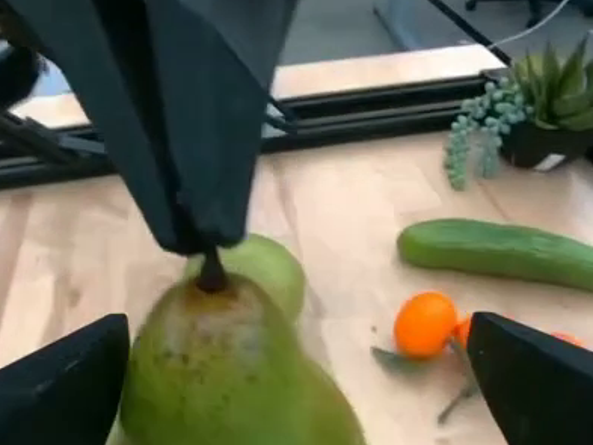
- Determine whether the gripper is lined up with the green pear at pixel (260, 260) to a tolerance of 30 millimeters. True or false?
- false
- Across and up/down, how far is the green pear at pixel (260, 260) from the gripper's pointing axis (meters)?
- Move 0.01 meters left and 0.06 meters down.
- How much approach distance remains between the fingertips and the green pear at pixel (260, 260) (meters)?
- Approximately 0.19 meters.
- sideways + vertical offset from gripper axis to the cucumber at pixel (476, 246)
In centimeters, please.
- Move the gripper 15 centimeters right and 7 centimeters down.
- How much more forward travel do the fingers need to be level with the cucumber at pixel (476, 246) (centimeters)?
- Looks like 24 centimeters.
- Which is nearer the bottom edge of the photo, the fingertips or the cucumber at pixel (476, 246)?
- The fingertips are nearer the bottom of the photo than the cucumber at pixel (476, 246).
